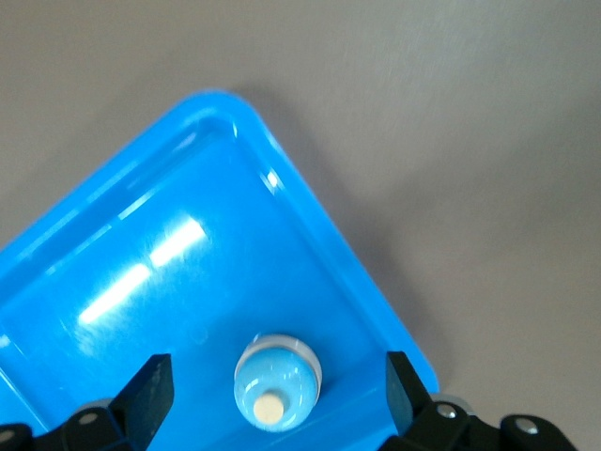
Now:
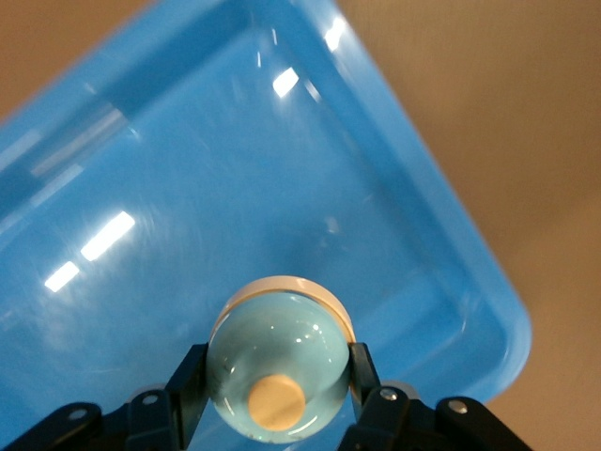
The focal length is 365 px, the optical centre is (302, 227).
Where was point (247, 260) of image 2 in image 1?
[216, 304]
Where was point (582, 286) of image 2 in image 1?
[509, 351]
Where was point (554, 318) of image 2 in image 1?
[482, 377]
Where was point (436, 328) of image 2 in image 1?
[369, 373]
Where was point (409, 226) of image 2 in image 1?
[343, 288]
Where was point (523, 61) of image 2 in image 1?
[442, 156]
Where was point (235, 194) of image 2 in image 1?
[207, 254]
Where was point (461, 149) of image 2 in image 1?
[388, 227]
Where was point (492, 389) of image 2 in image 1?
hidden
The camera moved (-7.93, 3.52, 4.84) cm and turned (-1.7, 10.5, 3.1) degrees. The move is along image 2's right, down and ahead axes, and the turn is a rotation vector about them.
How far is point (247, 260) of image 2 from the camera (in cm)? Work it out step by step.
In image 1: (216, 304)
Lens distortion: small
Corrected for the turn = (216, 304) rotated by (1.7, -10.5, -3.1) degrees = (147, 304)
Disparity in x = 147 − 247 = -100 px
Pixels from centre = 147 − 302 = -155 px
Depth = (focal length × move right − pixels from centre × move ahead) ÷ disparity = (365 × (-7.93) − (-155) × 4.84) ÷ (-100) = (-2894.45 − (-750.2)) ÷ (-100) = -2144.25 ÷ (-100) = 21.4 cm
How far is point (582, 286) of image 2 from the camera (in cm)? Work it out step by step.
In image 1: (509, 351)
Lens distortion: small
Corrected for the turn = (509, 351) rotated by (1.7, -10.5, -3.1) degrees = (432, 321)
Disparity in x = 432 − 582 = -150 px
Pixels from centre = 432 − 302 = 130 px
Depth = (focal length × move right − pixels from centre × move ahead) ÷ disparity = (365 × (-7.93) − 130 × 4.84) ÷ (-150) = (-2894.45 − 629.2) ÷ (-150) = -3523.65 ÷ (-150) = 23.5 cm
